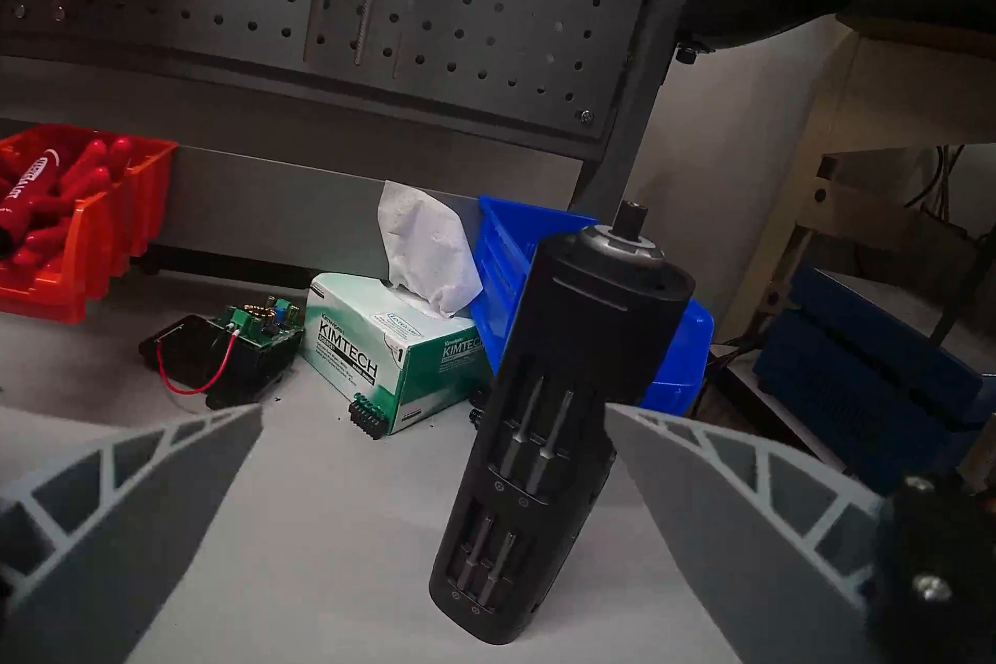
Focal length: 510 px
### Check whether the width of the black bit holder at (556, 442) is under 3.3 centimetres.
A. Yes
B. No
B.

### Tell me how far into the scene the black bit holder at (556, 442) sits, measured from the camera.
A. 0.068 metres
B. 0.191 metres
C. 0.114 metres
B.

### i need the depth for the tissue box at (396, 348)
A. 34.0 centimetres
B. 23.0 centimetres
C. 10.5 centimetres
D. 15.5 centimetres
A.

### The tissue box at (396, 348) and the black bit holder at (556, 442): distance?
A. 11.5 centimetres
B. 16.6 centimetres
B.

